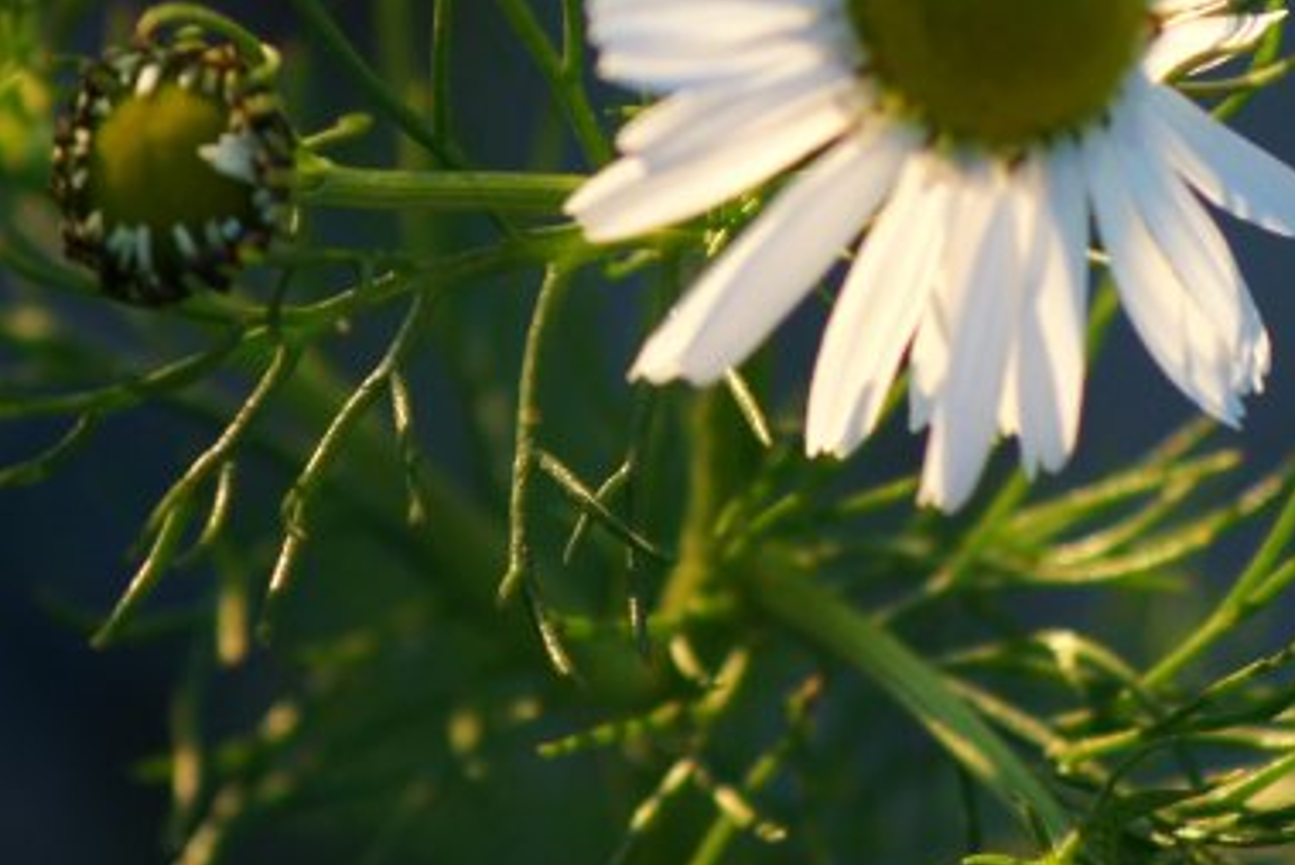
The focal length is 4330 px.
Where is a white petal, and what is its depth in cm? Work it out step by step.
Location: (975, 350)
Opposite edges: (948, 507), (1006, 176)
Span in the image = √((1006 − 948)² + (507 − 176)²) = 336 px
True span ≈ 1.4 cm
Depth = focal length × true span / span in the image = 4330 × 1.4 / 336 = 18.0 cm
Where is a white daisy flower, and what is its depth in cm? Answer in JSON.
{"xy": [958, 11], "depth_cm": 17.7}
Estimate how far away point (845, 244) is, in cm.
17.6
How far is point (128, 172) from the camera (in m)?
0.180
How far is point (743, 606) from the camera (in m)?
0.215
